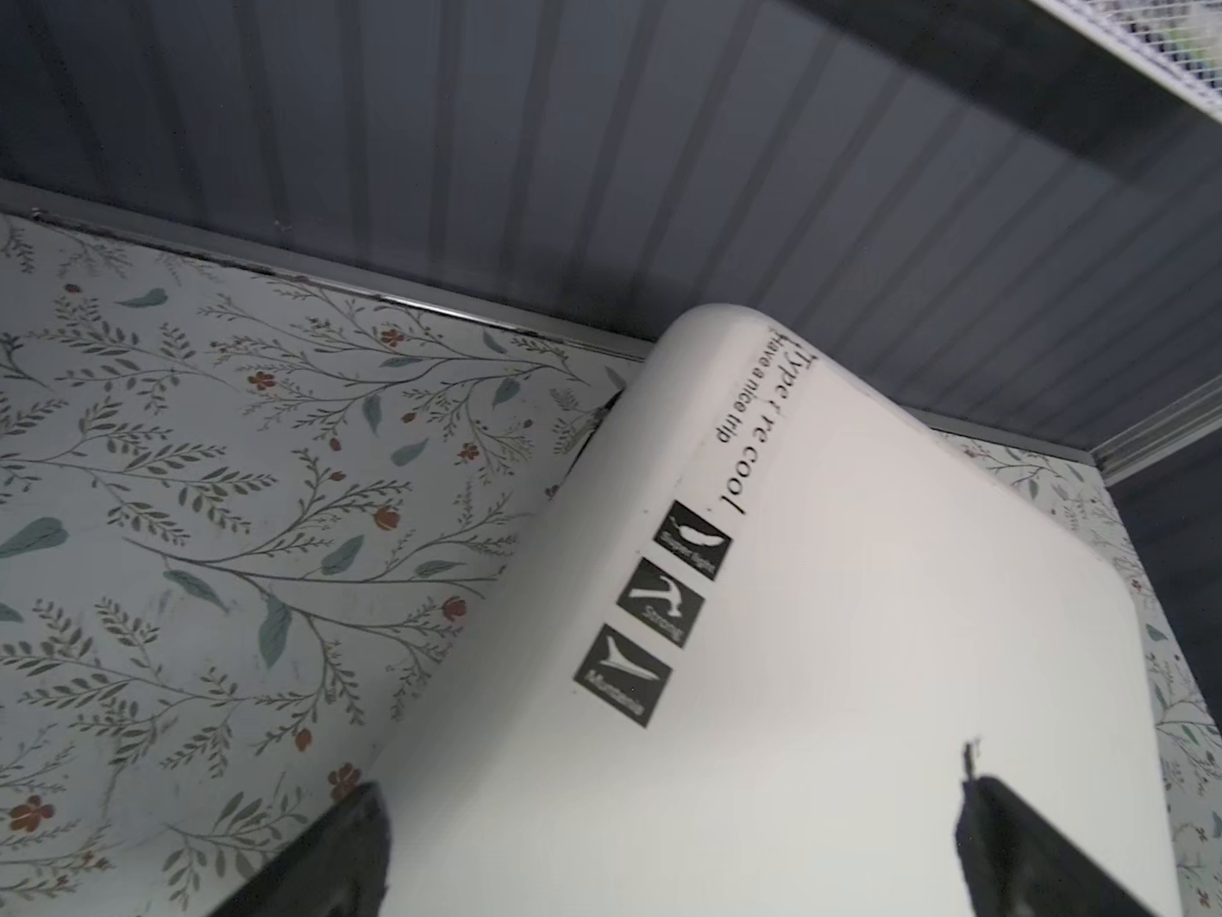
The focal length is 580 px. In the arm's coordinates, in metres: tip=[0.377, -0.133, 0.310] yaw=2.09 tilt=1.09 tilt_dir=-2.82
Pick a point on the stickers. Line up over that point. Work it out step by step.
Stickers: at (653, 612)
Spot straight below the gripper: (555, 850)
Error right in the picture ~ 0.027 m
Error up in the picture ~ 0.067 m
Picture right, in the arm's axes = (cos(yaw), sin(yaw)) = (cos(2.09), sin(2.09)) = (-0.496, 0.868)
Picture up, in the arm's axes = (-sin(yaw), cos(yaw)) = (-0.868, -0.496)
Move = error right * picture right + error up * picture up = 0.027 * (-0.496, 0.868) + 0.067 * (-0.868, -0.496) = (-0.072, -0.010) m
Goal = tip + move = (0.377, -0.133) + (-0.072, -0.010) = (0.305, -0.143) m
Length of the move = sqrt((-0.072)**2 + (-0.010)**2) = 0.073 m
Lined up already (within 0.02 m)? 0.073 >= 0.02, so no
